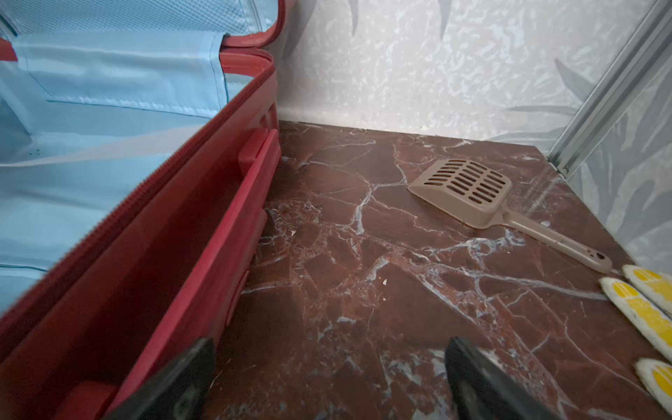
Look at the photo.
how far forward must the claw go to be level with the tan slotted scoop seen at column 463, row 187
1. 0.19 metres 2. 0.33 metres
1
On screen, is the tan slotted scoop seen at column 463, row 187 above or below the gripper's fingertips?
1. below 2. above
2
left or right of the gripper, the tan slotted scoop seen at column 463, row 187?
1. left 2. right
2
